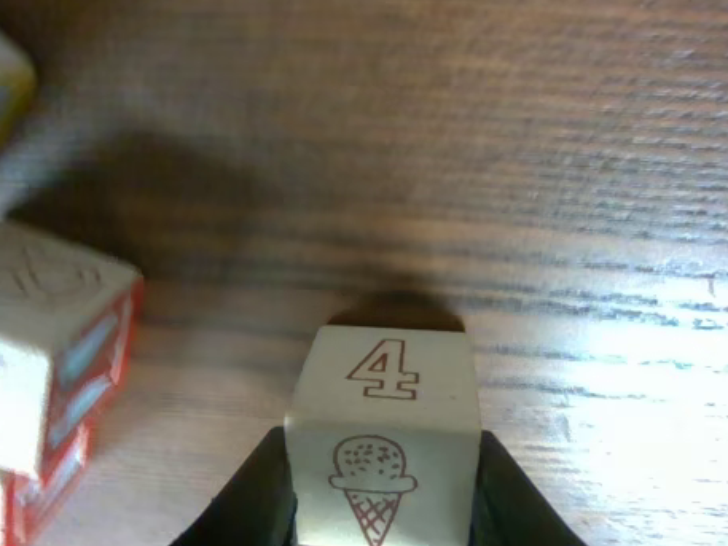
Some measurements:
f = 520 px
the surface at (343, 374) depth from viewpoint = 9.0 cm
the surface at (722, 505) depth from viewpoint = 11.6 cm
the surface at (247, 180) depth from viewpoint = 9.5 cm
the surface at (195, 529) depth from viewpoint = 6.1 cm
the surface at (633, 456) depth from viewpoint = 11.3 cm
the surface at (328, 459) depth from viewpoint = 8.3 cm
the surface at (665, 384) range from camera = 10.4 cm
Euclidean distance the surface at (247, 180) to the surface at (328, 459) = 5.0 cm
